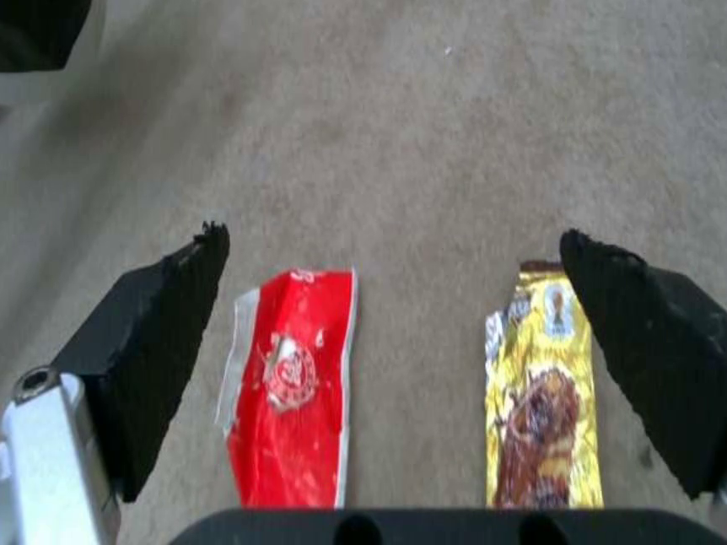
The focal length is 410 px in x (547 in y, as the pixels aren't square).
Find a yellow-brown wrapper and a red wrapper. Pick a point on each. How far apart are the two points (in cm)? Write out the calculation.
Yellow-brown wrapper: at (543, 393), depth ≈ 29.1 cm
Red wrapper: at (295, 385), depth ≈ 30.4 cm
Difference in the image plane ≈ 17.8 cm
Depth difference = 30.4 − 29.1 = 1.3 cm
Distance = √(difference in the image plane² + depth difference²) = √(17.8² + 1.3²) = 17.8 cm
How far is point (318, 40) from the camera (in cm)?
55.1
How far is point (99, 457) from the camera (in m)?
0.073
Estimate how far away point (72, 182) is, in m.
0.540
